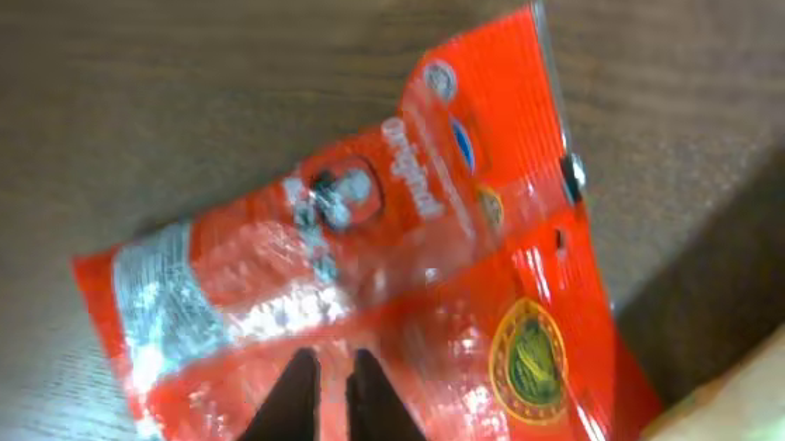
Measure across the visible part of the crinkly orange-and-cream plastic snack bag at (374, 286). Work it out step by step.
Actual size ≈ 13.6 cm
Endpoints: (112, 364), (587, 224)
Size in pixels = sqrt((587 - 112)^2 + (364 - 224)^2) = 495 px
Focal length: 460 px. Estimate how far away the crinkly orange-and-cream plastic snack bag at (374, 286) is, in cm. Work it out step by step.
Distance = focal length * actual size / size in pixels = 460 * 13.6 / 495 = 12.6 cm
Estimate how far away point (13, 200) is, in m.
0.19
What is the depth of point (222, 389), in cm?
12.2
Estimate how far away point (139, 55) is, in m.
0.17
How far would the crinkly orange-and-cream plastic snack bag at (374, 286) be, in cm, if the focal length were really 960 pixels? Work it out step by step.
Distance = focal length * actual size / size in pixels = 960 * 13.6 / 495 = 26.4 cm
